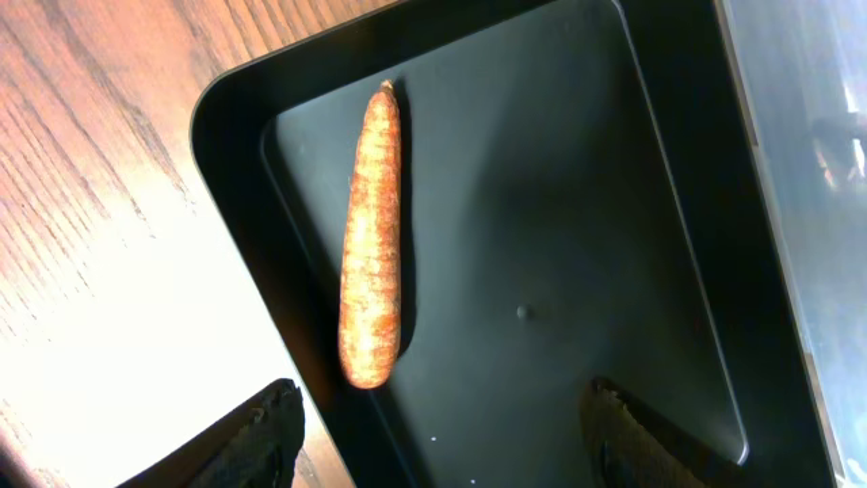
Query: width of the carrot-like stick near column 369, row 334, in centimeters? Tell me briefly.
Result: The carrot-like stick near column 369, row 334 measures 2.2 cm across.
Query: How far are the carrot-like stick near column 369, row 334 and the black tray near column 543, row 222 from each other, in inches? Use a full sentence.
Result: The distance of the carrot-like stick near column 369, row 334 from the black tray near column 543, row 222 is about 3.6 in.
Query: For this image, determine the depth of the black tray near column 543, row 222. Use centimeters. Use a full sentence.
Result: In camera coordinates, the black tray near column 543, row 222 has a depth of 20.2 cm.
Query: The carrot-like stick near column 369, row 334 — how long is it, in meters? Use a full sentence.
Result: The span of the carrot-like stick near column 369, row 334 along its longest direction is 0.120 m.
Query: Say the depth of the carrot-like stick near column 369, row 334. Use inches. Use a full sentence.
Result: The depth of the carrot-like stick near column 369, row 334 is 7.2 in.
